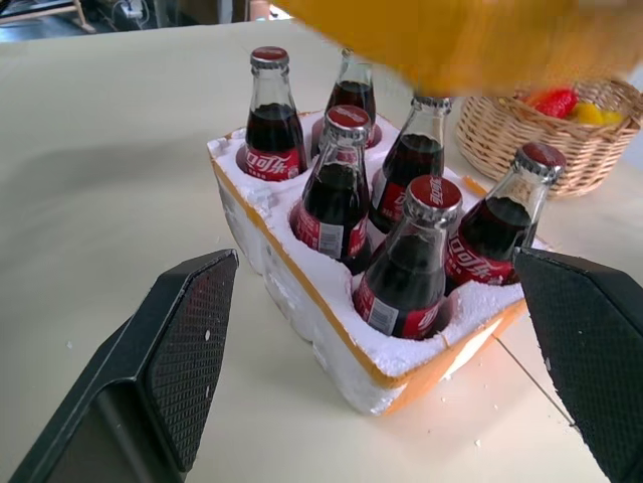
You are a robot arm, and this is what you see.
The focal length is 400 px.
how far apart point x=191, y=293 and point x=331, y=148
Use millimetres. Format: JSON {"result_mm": 182}
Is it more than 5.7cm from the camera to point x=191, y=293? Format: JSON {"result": true}
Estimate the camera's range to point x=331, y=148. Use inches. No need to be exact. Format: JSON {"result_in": 9}
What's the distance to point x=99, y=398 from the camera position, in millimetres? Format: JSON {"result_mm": 54}
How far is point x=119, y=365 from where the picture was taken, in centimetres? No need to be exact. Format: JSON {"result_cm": 6}
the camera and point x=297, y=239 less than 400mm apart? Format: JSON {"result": true}
